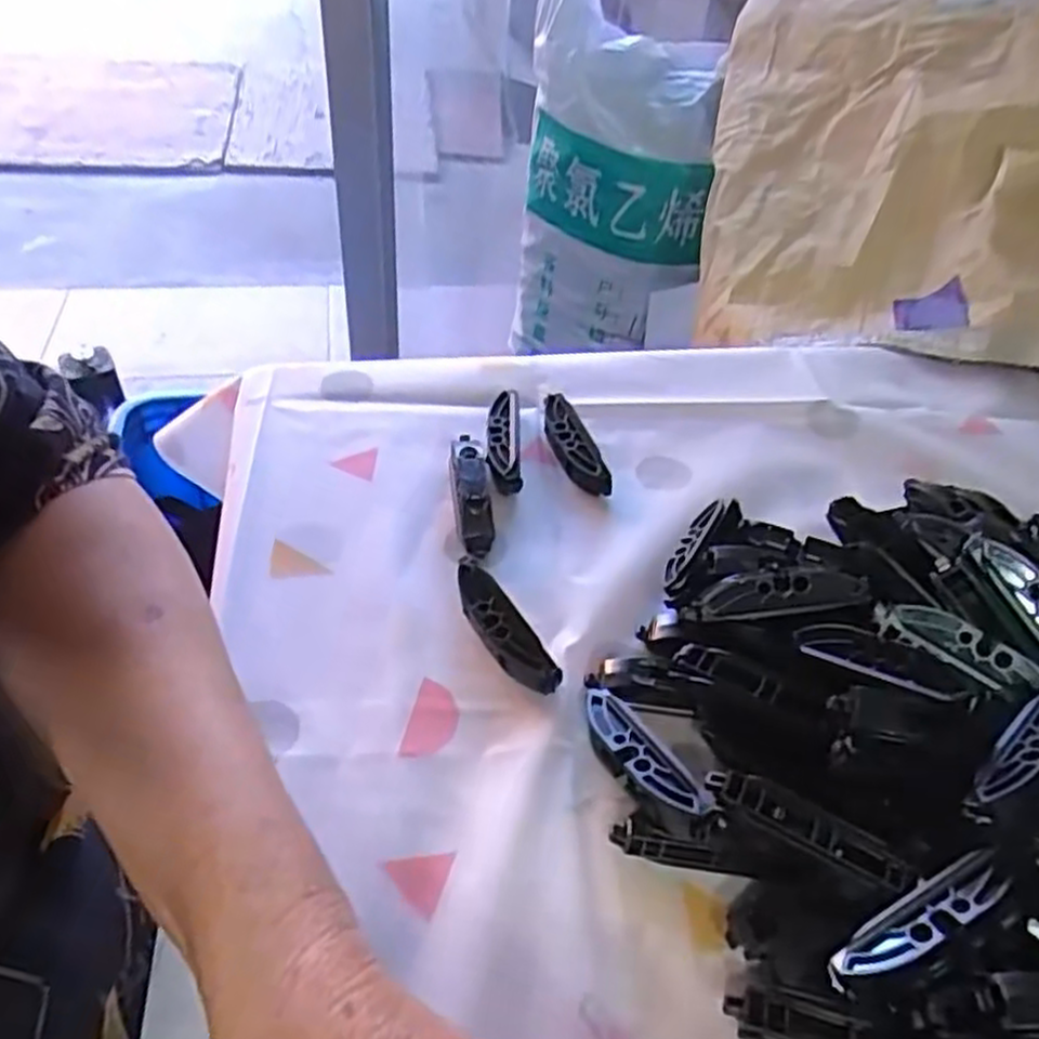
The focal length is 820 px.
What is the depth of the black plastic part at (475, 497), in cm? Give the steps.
Edges: (465, 434), (478, 559)
Physical span ≈ 6.8 cm
Span in the image = sqrt((478 - 465)^2 + (559 - 434)^2) = 126 px
Depth = focal length * physical span / span in the image = 820 * 6.8 / 126 = 44.3 cm
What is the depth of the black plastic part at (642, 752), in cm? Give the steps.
Edges: (585, 688), (704, 815)
Physical span ≈ 7.0 cm
Span in the image = sqrt((704 - 585)^2 + (815 - 688)^2) = 174 px
Depth = focal length * physical span / span in the image = 820 * 7.0 / 174 = 33.0 cm
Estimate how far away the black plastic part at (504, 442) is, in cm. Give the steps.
Edges: (501, 391), (505, 495)
Physical span ≈ 6.0 cm
Span in the image = sqrt((505 - 501)^2 + (495 - 391)^2) = 104 px
Depth = focal length * physical span / span in the image = 820 * 6.0 / 104 = 47.3 cm
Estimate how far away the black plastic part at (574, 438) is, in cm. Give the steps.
Edges: (545, 396), (607, 497)
Physical span ≈ 6.9 cm
Span in the image = sqrt((607 - 545)^2 + (497 - 396)^2) = 119 px
Depth = focal length * physical span / span in the image = 820 * 6.9 / 119 = 47.5 cm
